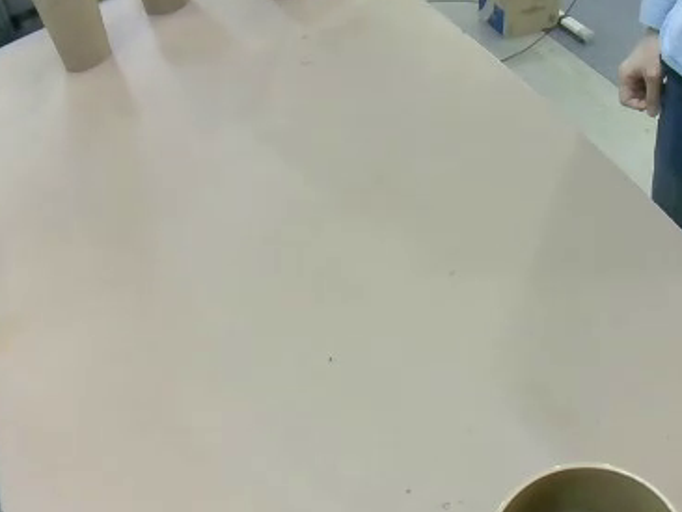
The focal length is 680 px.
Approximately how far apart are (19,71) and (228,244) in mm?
524

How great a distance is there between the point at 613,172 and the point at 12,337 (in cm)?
56.4

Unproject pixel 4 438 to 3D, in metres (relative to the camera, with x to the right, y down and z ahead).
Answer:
(-0.268, 0.137, 0.468)

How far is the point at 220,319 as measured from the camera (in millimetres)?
520

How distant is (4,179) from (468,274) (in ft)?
1.706

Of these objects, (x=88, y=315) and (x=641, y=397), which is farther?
(x=88, y=315)

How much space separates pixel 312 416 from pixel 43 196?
1.300 ft

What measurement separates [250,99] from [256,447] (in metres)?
0.410

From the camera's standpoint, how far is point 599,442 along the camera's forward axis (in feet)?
1.360

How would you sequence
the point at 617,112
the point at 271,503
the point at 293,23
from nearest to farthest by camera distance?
the point at 271,503 < the point at 293,23 < the point at 617,112

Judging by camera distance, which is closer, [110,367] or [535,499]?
[535,499]

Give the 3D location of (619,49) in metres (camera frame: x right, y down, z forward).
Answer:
(1.007, -0.783, 2.231)

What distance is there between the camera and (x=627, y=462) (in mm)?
401

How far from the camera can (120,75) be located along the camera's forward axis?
2.606 feet

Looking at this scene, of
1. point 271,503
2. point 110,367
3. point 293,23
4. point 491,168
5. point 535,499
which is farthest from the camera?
point 293,23

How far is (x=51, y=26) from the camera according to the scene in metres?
0.767

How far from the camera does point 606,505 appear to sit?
0.855 ft

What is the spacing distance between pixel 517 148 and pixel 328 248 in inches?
8.31

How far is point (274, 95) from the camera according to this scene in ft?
2.342

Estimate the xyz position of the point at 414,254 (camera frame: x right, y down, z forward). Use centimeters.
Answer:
(6.0, -0.2, 54.2)

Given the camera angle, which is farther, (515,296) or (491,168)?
(491,168)

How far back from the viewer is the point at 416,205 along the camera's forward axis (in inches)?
22.80

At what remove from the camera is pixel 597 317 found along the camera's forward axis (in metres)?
0.481
